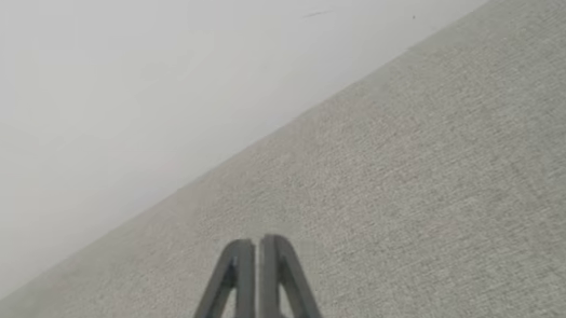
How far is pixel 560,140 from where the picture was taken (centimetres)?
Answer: 25.3 centimetres
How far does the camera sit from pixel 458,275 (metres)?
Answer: 0.230 metres
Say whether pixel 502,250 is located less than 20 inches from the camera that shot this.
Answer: yes
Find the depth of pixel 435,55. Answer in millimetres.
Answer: 387 millimetres
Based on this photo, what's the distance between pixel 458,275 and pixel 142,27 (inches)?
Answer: 17.0 inches
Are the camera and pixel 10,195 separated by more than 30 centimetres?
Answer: yes
